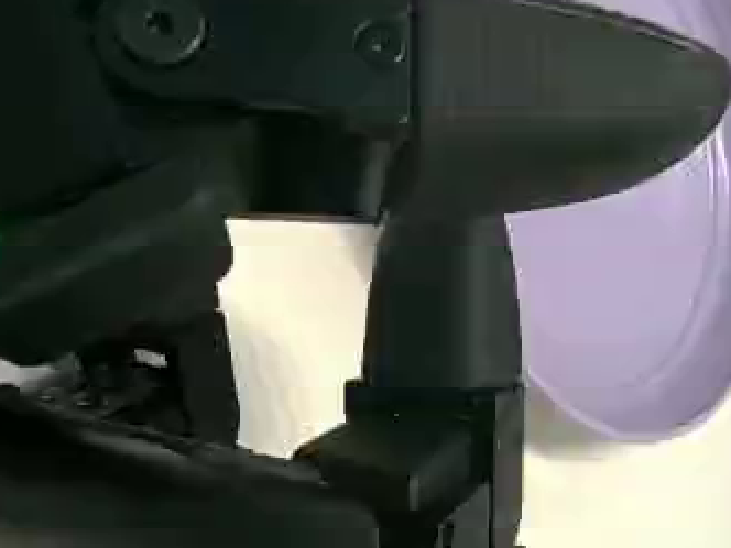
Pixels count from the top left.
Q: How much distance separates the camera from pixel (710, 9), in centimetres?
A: Around 32.4 centimetres
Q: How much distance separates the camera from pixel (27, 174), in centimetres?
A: Around 6.9 centimetres
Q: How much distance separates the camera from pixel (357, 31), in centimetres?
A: Around 7.5 centimetres
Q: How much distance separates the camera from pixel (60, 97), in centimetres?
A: Around 6.9 centimetres
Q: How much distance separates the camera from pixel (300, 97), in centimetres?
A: Around 7.3 centimetres
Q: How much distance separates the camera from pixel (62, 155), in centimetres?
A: Around 6.9 centimetres
